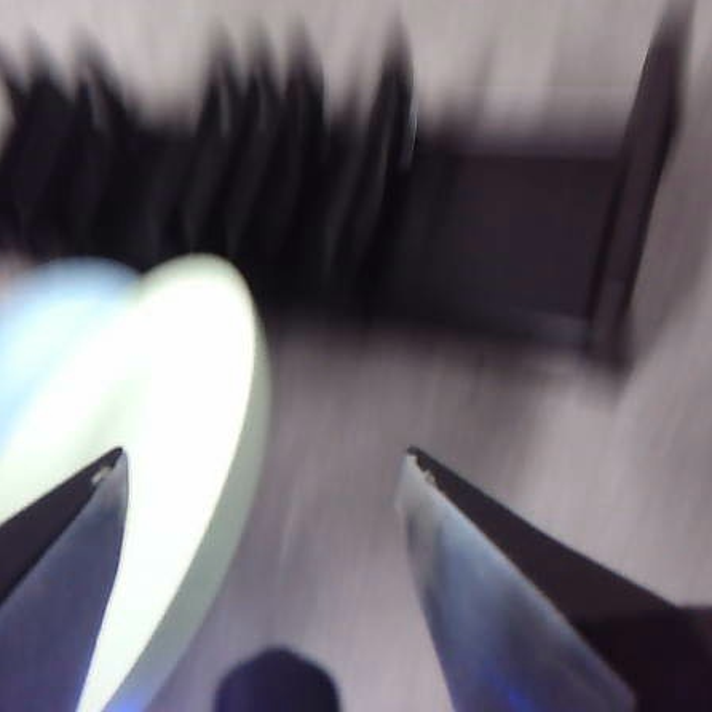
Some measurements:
<question>For alignment with the rack @ (511, 248), what lateral step should the arm take (millimetres)? Leave out the unit. Positive means right.</question>
<answer>116</answer>
<question>If the gripper moves 100mm in the direction it points, is it still short of the rack @ (511, 248), or not? Return a boolean.</question>
<answer>true</answer>
